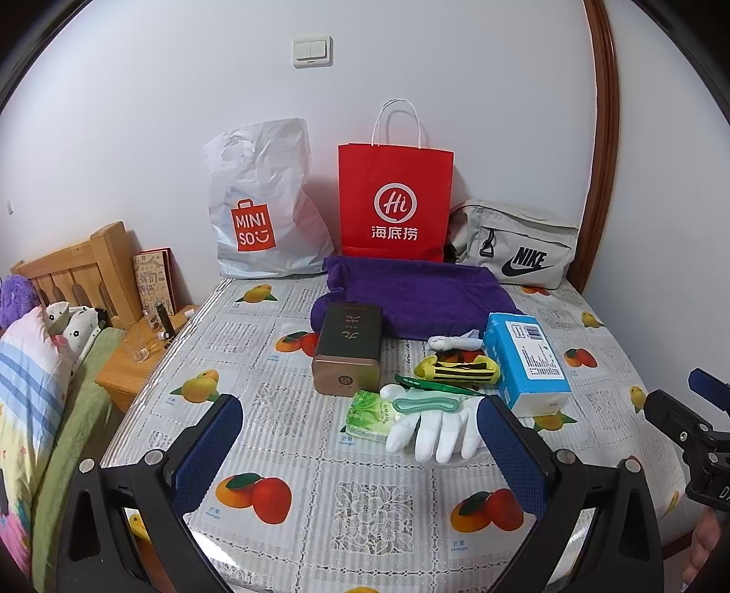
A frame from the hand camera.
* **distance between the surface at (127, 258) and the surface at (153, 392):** 64.4 cm
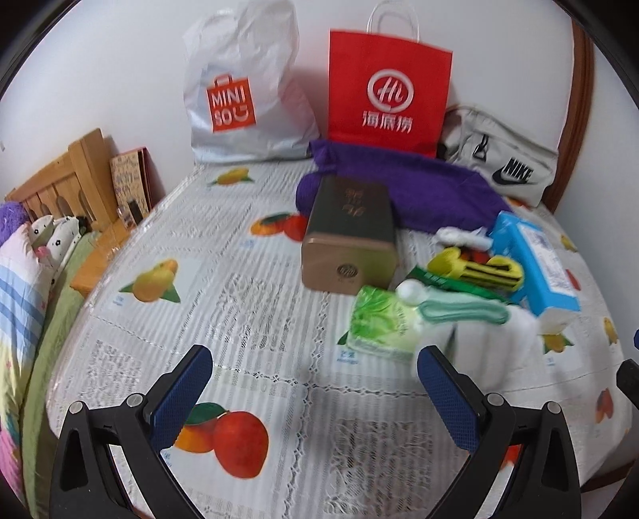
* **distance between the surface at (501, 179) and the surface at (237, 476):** 64.2 cm
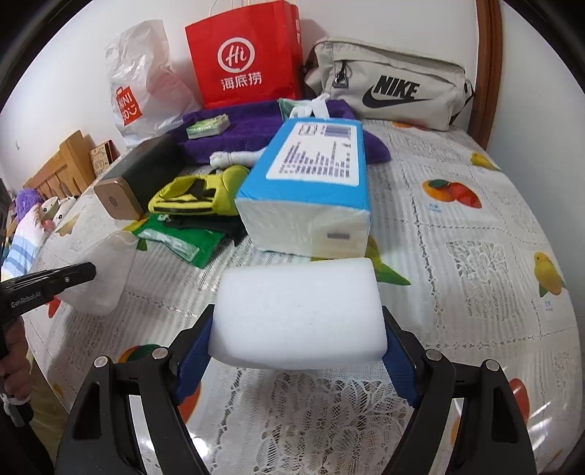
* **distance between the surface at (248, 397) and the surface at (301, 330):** 6.4 cm
